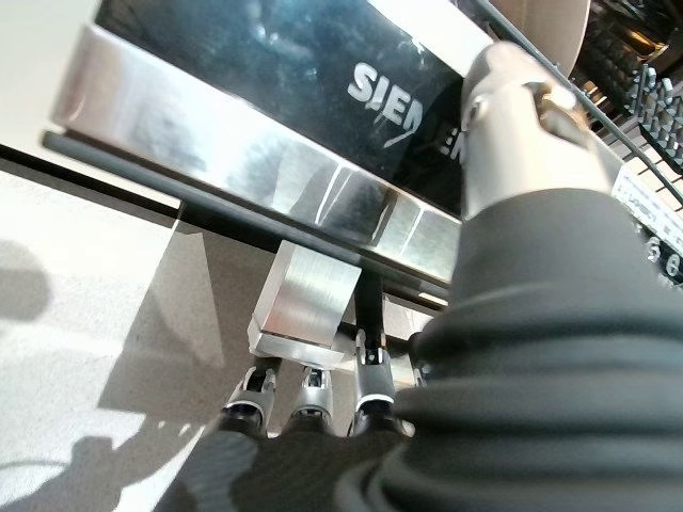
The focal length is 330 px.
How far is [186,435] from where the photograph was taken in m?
0.485

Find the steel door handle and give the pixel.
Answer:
(305, 309)
